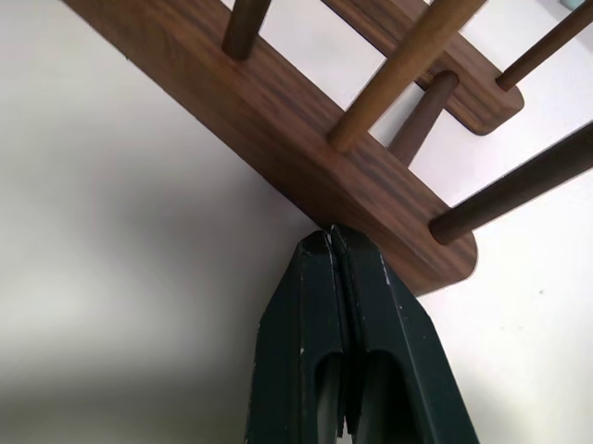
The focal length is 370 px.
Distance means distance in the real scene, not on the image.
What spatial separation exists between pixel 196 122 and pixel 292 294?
0.063 meters

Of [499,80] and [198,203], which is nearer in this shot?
[198,203]

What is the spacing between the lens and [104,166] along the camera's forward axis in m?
0.090

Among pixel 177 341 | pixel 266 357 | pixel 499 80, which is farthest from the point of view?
pixel 499 80

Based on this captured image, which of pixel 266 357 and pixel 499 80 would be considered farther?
pixel 499 80

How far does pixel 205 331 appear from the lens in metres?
0.083

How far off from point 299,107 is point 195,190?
0.035 metres

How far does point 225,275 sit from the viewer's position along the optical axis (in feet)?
0.297

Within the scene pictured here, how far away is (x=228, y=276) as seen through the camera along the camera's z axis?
9.1cm

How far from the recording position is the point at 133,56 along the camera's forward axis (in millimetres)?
105

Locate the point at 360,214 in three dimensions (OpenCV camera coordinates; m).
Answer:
(0.018, -0.002, 0.093)

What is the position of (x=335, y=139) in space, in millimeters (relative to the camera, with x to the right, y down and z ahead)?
(11, -21, 91)

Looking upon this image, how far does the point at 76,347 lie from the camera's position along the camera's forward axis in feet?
0.238

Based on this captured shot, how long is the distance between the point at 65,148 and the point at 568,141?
108 mm

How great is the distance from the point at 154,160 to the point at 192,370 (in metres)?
0.053

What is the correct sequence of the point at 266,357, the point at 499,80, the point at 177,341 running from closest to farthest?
the point at 266,357 → the point at 177,341 → the point at 499,80

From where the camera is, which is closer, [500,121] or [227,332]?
[227,332]

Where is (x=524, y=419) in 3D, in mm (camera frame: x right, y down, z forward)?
(69, 58, 106)

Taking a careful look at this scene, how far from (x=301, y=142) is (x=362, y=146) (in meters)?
0.017

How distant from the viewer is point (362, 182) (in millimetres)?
94

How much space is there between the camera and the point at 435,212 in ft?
0.320

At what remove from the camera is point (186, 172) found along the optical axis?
98mm
